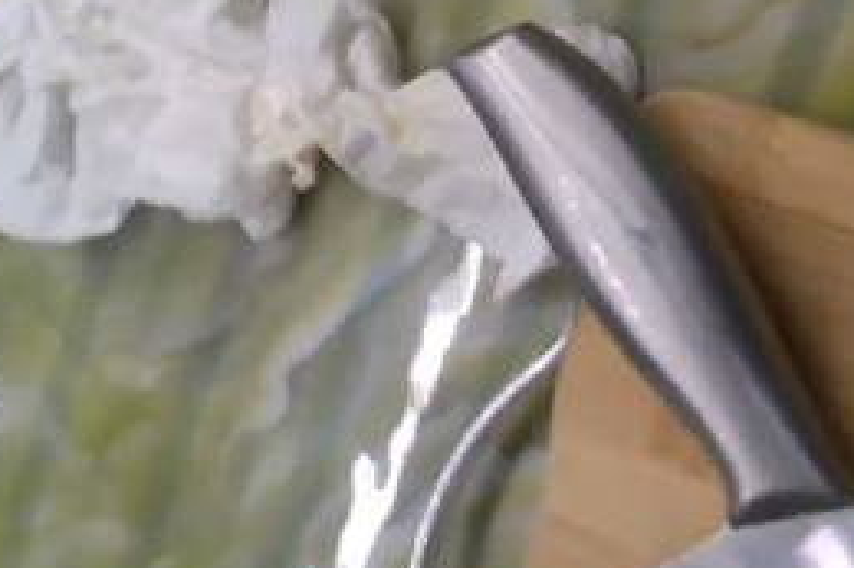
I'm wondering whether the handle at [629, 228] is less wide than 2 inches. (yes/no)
yes

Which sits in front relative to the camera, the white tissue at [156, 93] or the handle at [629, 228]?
the handle

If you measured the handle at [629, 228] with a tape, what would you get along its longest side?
roughly 4.3 inches

